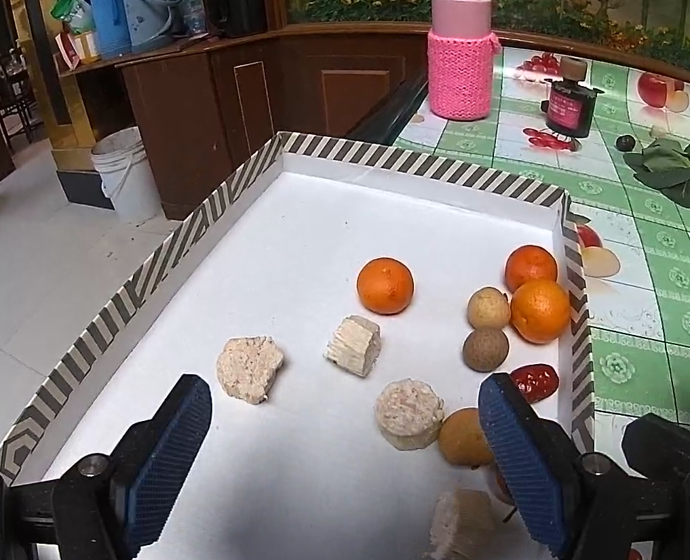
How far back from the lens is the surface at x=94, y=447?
16.0 centimeters
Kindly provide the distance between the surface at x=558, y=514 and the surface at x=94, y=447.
18.9 centimeters
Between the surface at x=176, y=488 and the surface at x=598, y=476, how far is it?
9.2 centimeters
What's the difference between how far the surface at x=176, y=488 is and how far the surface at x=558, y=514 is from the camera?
2.1 centimeters
